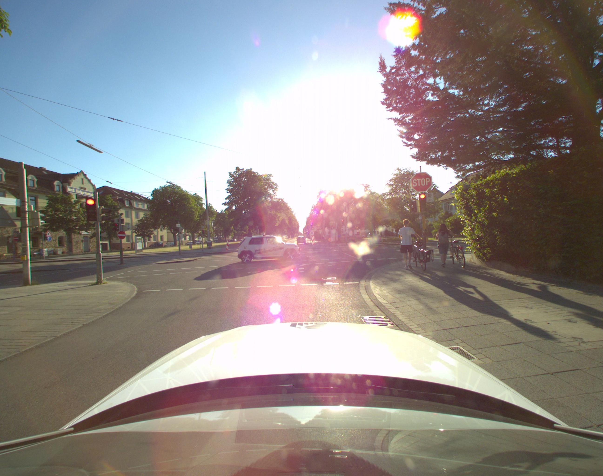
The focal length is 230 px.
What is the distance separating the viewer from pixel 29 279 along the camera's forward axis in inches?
428

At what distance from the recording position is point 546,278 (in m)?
5.57

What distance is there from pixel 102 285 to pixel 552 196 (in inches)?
529

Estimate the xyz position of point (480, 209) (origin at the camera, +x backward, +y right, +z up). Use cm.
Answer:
(-723, 560, 87)

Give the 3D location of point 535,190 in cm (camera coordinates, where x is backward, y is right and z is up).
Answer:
(-534, 545, 107)

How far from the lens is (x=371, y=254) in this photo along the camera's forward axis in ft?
49.7

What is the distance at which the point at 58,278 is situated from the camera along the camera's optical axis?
10997 mm

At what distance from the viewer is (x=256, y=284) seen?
7.35 m

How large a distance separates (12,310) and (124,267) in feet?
32.0

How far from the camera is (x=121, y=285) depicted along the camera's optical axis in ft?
26.5

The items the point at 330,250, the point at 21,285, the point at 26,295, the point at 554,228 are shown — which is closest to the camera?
the point at 554,228

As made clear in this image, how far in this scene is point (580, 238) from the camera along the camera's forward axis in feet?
15.7

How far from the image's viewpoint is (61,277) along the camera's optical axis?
11006mm

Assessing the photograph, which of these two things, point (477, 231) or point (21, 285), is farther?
point (21, 285)

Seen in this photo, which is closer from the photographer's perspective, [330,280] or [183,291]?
[183,291]

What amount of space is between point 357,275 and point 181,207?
59088 millimetres

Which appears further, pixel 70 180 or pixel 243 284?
pixel 70 180

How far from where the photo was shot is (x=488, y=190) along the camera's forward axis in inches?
264

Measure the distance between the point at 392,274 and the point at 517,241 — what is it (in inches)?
136

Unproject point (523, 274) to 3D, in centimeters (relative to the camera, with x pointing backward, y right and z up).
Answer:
(-611, 591, -102)

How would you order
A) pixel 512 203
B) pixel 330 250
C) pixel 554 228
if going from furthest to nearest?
1. pixel 330 250
2. pixel 512 203
3. pixel 554 228

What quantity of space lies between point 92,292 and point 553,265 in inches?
493

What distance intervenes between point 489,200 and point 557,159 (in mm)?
1896
